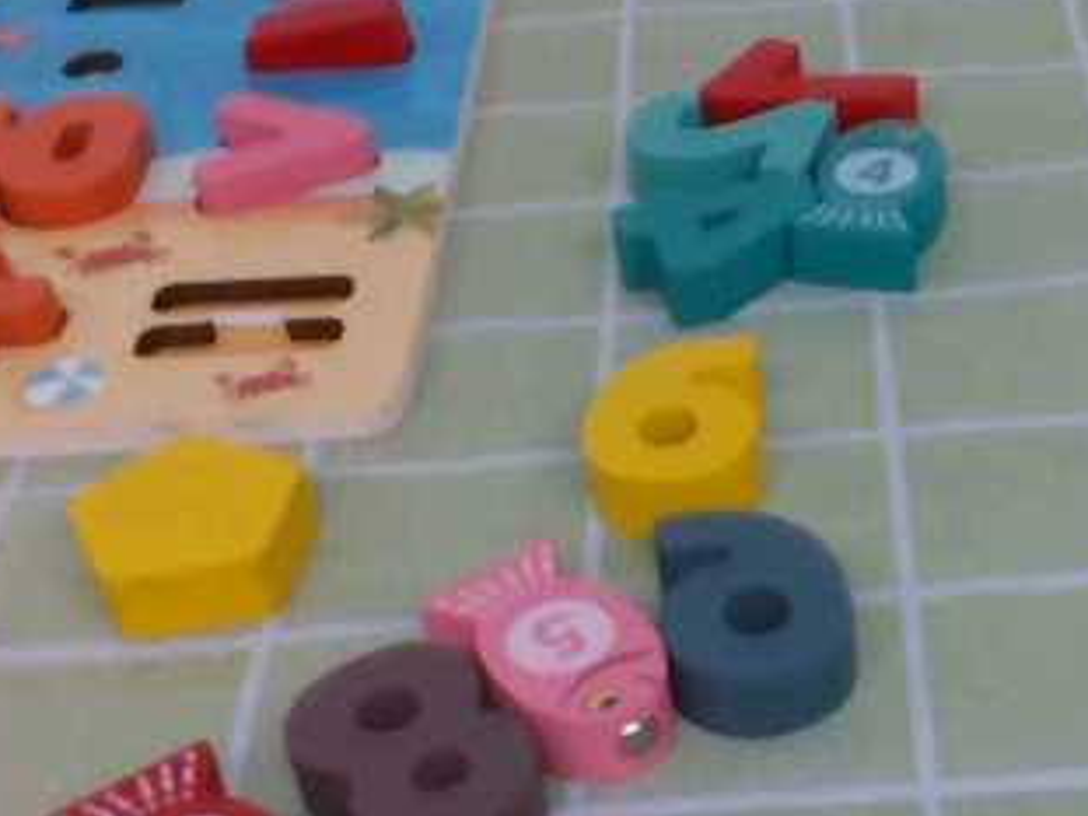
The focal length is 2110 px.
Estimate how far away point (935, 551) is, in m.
0.34
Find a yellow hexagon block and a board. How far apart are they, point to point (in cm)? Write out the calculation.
Yellow hexagon block: at (194, 530), depth ~ 33.1 cm
Board: at (271, 320), depth ~ 39.1 cm
Offset across the image ~ 4.0 cm
Depth offset = 39.1 - 33.1 = 6.0 cm
Distance = sqrt(offset across the image**2 + depth offset**2) = sqrt(4.0**2 + 6.0**2) = 7.2 cm
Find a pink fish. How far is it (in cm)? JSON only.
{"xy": [564, 653], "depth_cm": 30.9}
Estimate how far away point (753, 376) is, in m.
0.37
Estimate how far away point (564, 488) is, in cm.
36.1
